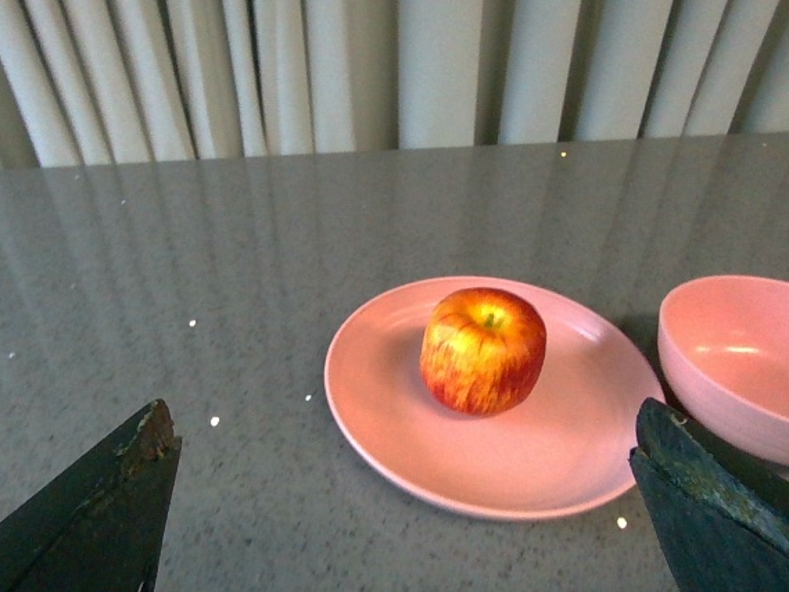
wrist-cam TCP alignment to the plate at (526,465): Right 90 mm, then down 164 mm
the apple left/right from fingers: Right 64 mm
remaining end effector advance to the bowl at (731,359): 210 mm
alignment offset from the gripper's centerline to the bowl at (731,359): Right 244 mm, then down 149 mm
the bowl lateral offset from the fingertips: Right 244 mm
